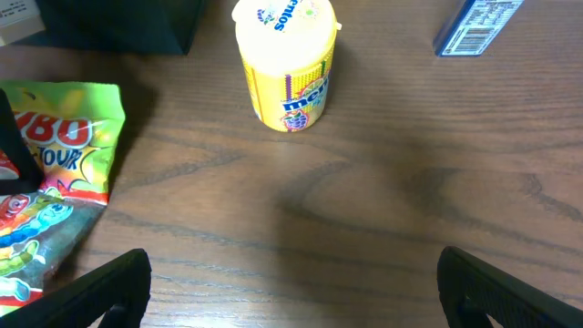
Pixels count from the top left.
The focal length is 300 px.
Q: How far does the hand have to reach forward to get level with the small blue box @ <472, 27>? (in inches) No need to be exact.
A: 7
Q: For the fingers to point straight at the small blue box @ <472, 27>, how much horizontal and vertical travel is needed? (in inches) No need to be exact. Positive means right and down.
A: +5, -3
